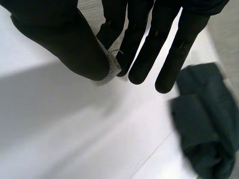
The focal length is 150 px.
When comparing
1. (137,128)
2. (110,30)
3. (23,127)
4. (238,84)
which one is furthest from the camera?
(238,84)

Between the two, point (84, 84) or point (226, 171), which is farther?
point (226, 171)

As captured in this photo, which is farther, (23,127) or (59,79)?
(59,79)

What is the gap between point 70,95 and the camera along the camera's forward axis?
19.6 cm

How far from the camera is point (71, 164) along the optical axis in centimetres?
18.0

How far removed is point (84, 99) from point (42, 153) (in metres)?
0.081

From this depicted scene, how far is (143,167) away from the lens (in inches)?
9.57

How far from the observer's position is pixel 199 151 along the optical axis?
295mm

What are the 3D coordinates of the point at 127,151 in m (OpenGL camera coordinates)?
(0.015, -0.100, -0.232)

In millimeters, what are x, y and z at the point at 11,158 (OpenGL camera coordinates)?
(-110, -72, -150)

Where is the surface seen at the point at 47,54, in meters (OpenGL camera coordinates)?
(-0.090, 0.044, -0.187)

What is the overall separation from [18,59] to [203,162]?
0.354 m

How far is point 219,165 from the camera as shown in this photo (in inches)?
10.99

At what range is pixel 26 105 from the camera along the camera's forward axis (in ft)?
0.544

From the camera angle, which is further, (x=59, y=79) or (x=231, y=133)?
(x=231, y=133)

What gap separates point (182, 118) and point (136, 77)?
0.207m

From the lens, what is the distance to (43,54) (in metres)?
0.184

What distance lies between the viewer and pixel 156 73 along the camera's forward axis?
322mm

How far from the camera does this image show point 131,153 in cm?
23.5

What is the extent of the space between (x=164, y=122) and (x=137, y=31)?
0.724 ft

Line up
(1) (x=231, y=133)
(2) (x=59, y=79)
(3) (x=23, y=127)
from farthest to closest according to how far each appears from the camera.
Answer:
1. (1) (x=231, y=133)
2. (2) (x=59, y=79)
3. (3) (x=23, y=127)

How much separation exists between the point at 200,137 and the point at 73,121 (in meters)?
0.240

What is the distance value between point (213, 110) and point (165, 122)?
10.3 cm
